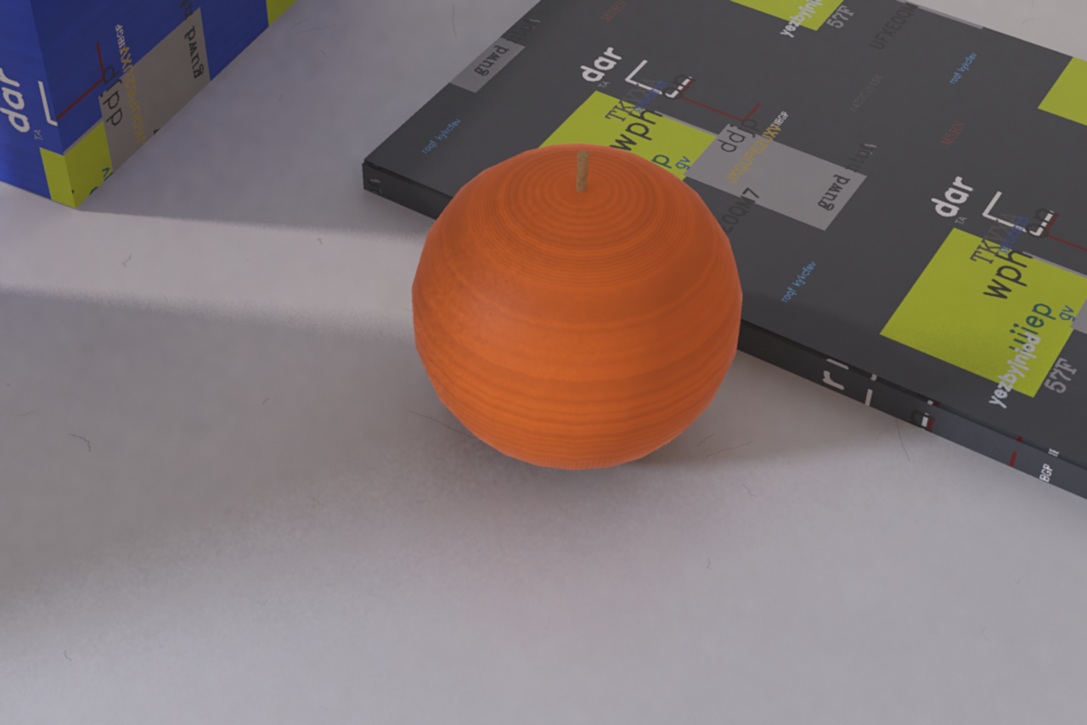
[request] What's the length of the vector from the spot at pixel 758,119 to the spot at pixel 617,299 in centimeters? Number only.
[reply] 15.4
[request] Could you estimate how far the spot at pixel 933,99 is from the camera in centimeters? Number only.
[reply] 53.4
[request] The spot at pixel 70,154 is less than 20 cm from camera, true? Answer yes or no.
[reply] no
